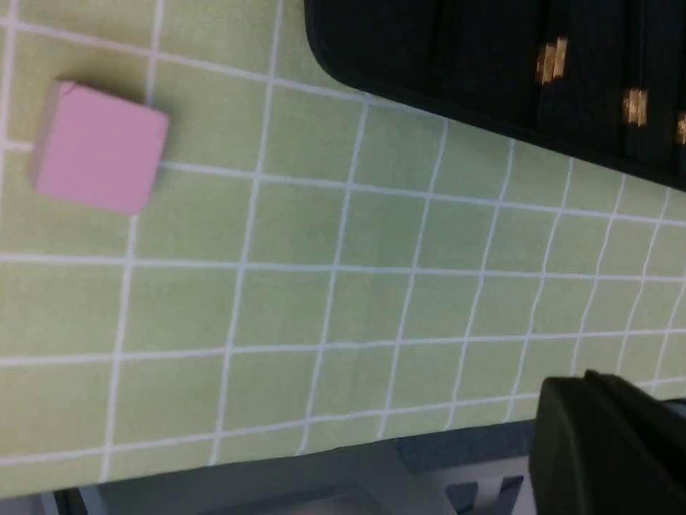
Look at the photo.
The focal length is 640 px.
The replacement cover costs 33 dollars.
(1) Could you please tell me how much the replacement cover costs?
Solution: The replacement cover costs 33 dollars.
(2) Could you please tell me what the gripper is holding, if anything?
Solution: The gripper doesn't appear to be holding anything in view.
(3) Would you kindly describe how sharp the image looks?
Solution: The image is somewhat soft and slightly blurry overall.
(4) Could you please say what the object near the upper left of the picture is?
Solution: It is a pink cube-shaped block.
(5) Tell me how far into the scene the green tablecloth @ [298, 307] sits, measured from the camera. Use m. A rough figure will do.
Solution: Approximately 0.30 metres.
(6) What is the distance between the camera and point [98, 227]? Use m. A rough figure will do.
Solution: Approximately 0.25 metres.
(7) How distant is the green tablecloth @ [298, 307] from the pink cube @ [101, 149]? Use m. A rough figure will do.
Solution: Approximately 0.12 metres.
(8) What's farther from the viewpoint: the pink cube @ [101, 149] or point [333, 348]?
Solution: Point [333, 348].
